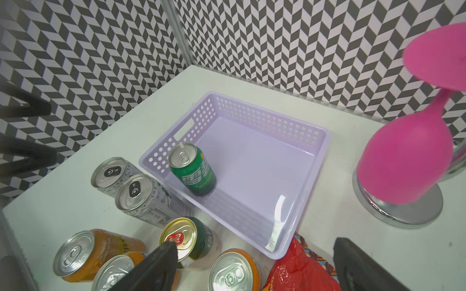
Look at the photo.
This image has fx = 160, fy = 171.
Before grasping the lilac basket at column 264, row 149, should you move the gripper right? yes
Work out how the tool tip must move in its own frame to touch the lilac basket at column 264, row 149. The fingertips will meet the lilac basket at column 264, row 149 after a gripper-frame move of 5.0 cm right, 9.6 cm down and 31.0 cm forward.
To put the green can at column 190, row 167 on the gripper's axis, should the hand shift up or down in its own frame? In gripper coordinates, pointing straight at the green can at column 190, row 167 requires the gripper to move down.
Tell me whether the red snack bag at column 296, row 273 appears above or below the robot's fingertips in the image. In the image, the red snack bag at column 296, row 273 is below the robot's fingertips.
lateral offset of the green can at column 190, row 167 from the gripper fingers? For the fingers to line up with the green can at column 190, row 167, the hand should shift 10.0 cm left.
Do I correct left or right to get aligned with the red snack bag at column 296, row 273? The lateral correction needed for the red snack bag at column 296, row 273 is to the right.
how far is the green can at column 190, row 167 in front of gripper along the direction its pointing The along-axis distance from the fingertips to the green can at column 190, row 167 works out to 18.8 cm.
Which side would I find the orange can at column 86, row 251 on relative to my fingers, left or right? For alignment with the orange can at column 86, row 251, the direction of travel is left.
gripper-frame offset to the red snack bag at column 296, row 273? The hand-frame displacement from the fingertips to the red snack bag at column 296, row 273 is 7.6 cm right, 17.5 cm down and 8.1 cm forward.
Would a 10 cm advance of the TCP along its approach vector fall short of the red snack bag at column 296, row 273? no
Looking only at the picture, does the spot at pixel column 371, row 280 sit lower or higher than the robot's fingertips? In the picture, the spot at pixel column 371, row 280 appears lower than the robot's fingertips.
